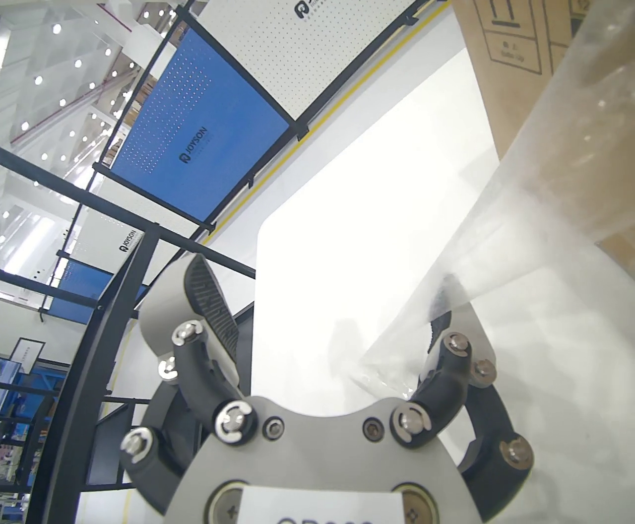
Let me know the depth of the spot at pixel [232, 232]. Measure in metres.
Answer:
2.29 meters
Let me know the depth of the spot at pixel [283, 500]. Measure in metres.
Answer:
0.04 meters
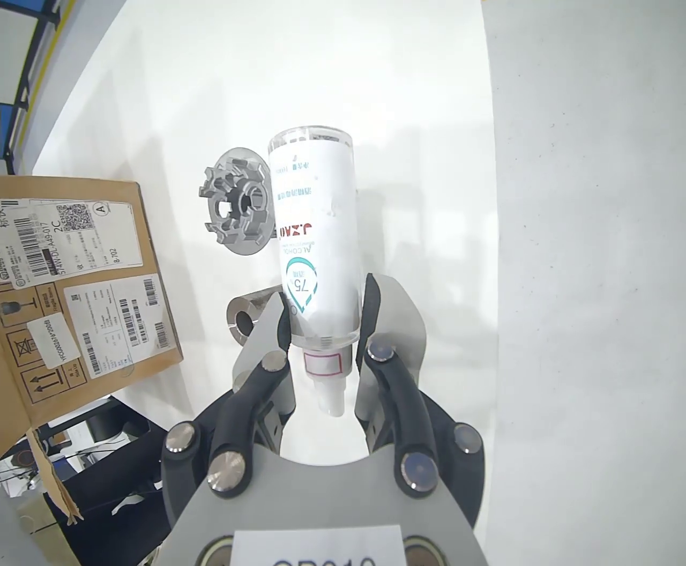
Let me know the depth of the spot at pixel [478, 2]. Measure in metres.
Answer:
0.11 meters
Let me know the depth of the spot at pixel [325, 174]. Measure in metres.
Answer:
0.09 meters
